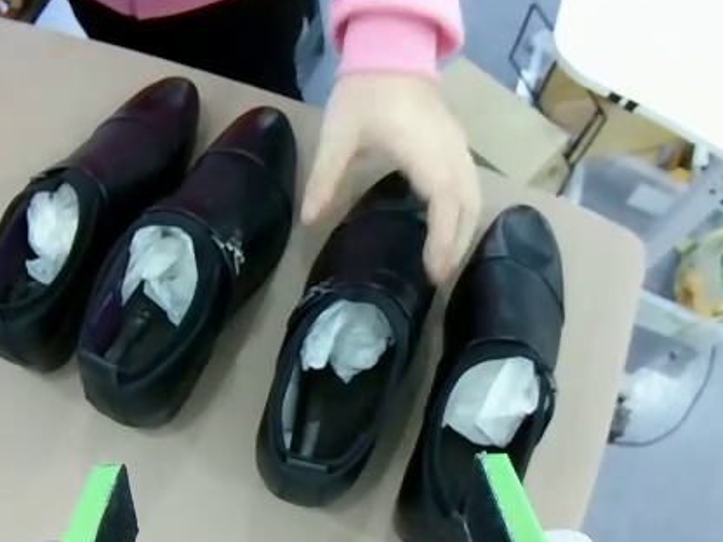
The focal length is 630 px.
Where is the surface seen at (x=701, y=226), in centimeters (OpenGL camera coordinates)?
(89.3, 12.0, -149.5)

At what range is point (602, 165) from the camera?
1.513 m

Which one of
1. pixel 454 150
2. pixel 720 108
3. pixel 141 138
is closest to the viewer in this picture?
pixel 454 150

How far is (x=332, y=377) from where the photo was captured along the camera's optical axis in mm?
393

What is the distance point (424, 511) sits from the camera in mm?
345

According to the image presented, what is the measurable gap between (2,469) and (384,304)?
0.299 m

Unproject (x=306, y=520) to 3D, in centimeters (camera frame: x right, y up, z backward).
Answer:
(-3.5, -16.9, -40.4)

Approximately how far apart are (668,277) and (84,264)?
1549 mm

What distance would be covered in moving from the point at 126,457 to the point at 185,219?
17.4 centimetres

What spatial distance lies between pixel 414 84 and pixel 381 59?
0.027 m

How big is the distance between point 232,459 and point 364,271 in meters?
0.158

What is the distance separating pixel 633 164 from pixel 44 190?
1.431 metres

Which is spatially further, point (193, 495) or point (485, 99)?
point (485, 99)

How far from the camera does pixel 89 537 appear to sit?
0.100m

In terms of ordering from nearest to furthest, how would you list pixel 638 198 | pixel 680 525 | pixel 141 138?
1. pixel 141 138
2. pixel 680 525
3. pixel 638 198

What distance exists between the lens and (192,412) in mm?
426

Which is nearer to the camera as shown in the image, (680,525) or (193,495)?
(193,495)

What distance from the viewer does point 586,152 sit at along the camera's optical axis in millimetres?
1434

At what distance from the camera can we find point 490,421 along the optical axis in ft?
1.227

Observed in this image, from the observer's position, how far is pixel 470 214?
391mm

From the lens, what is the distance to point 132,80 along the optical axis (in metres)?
0.540

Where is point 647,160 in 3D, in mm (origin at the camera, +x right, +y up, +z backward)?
(745, 287, -1516)
